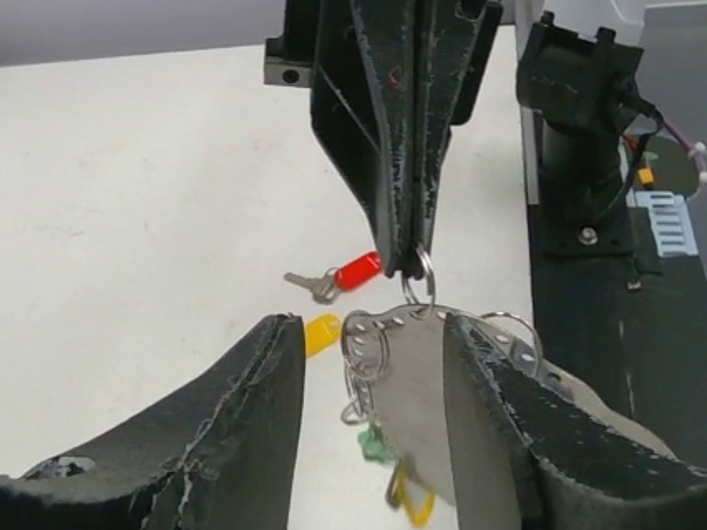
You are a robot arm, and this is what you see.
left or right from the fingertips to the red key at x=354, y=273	left
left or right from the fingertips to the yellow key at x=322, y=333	left
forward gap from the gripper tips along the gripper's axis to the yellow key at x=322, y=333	21 cm
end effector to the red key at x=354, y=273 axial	26 cm
